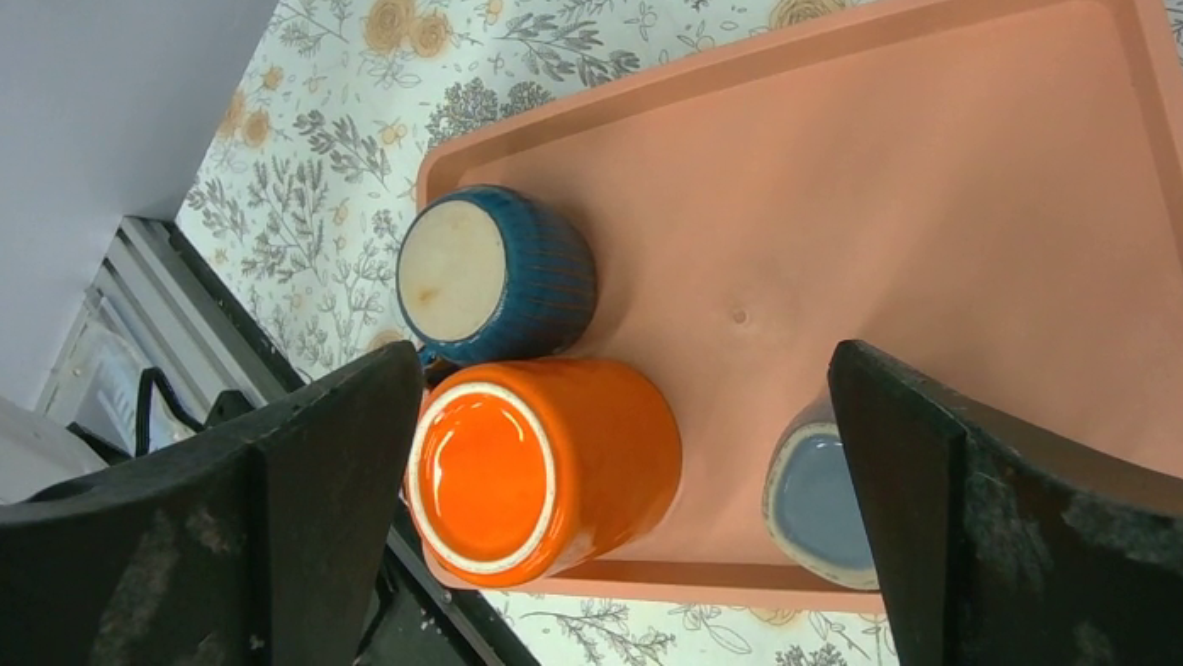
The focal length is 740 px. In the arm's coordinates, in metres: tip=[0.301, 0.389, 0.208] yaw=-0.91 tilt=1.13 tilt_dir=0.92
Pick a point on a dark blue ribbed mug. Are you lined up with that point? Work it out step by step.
Dark blue ribbed mug: at (496, 276)
Spot straight below the gripper: (838, 381)
Gap right in the picture ≈ -0.123 m
Gap up in the picture ≈ 0.045 m
Picture right, in the arm's axes = (cos(yaw), sin(yaw)) = (cos(-0.91), sin(-0.91)) = (0.614, -0.790)
Picture up, in the arm's axes = (-sin(yaw), cos(yaw)) = (0.790, 0.614)
Move = gap right × picture right + gap up × picture up = -0.123 × (0.614, -0.790) + 0.045 × (0.790, 0.614) = (-0.040, 0.125) m
Target = tip + move = (0.301, 0.389) + (-0.040, 0.125) = (0.261, 0.514) m
Distance to move = √((-0.040)² + 0.125²) = 0.131 m
Lined up (within 0.02 m)? 0.131 ≥ 0.02, so no
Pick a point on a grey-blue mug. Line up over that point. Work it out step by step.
Grey-blue mug: at (827, 505)
Spot straight below the gripper: (838, 381)
Gap right in the picture ≈ 0.017 m
Gap up in the picture ≈ -0.037 m
Picture right, in the arm's axes = (cos(yaw), sin(yaw)) = (cos(-0.91), sin(-0.91)) = (0.614, -0.790)
Picture up, in the arm's axes = (-sin(yaw), cos(yaw)) = (0.790, 0.614)
Move = gap right × picture right + gap up × picture up = 0.017 × (0.614, -0.790) + (-0.037) × (0.790, 0.614) = (-0.019, -0.036) m
Target = tip + move = (0.301, 0.389) + (-0.019, -0.036) = (0.282, 0.353) m
Distance to move = √((-0.019)² + (-0.036)²) = 0.041 m
Lined up before moving (within 0.02 m)? 0.041 ≥ 0.02, so no
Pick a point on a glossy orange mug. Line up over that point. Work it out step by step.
Glossy orange mug: at (538, 471)
Spot straight below the gripper: (838, 381)
Gap right in the picture ≈ -0.087 m
Gap up in the picture ≈ -0.032 m
Picture right, in the arm's axes = (cos(yaw), sin(yaw)) = (cos(-0.91), sin(-0.91)) = (0.614, -0.790)
Picture up, in the arm's axes = (-sin(yaw), cos(yaw)) = (0.790, 0.614)
Move = gap right × picture right + gap up × picture up = -0.087 × (0.614, -0.790) + (-0.032) × (0.790, 0.614) = (-0.079, 0.049) m
Target = tip + move = (0.301, 0.389) + (-0.079, 0.049) = (0.222, 0.438) m
Distance to move = √((-0.079)² + 0.049²) = 0.093 m
Lined up before moving (within 0.02 m)? 0.093 ≥ 0.02, so no
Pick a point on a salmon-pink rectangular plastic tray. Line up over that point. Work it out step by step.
Salmon-pink rectangular plastic tray: at (954, 191)
Spot straight below the gripper: (838, 381)
Gap right in the picture ≈ 0.050 m
Gap up in the picture ≈ 0.073 m
Picture right, in the arm's axes = (cos(yaw), sin(yaw)) = (cos(-0.91), sin(-0.91)) = (0.614, -0.790)
Picture up, in the arm's axes = (-sin(yaw), cos(yaw)) = (0.790, 0.614)
Move = gap right × picture right + gap up × picture up = 0.050 × (0.614, -0.790) + 0.073 × (0.790, 0.614) = (0.088, 0.005) m
Target = tip + move = (0.301, 0.389) + (0.088, 0.005) = (0.389, 0.394) m
Distance to move = √(0.088² + 0.005²) = 0.088 m
Lined up before moving (within 0.02 m)? 0.088 ≥ 0.02, so no
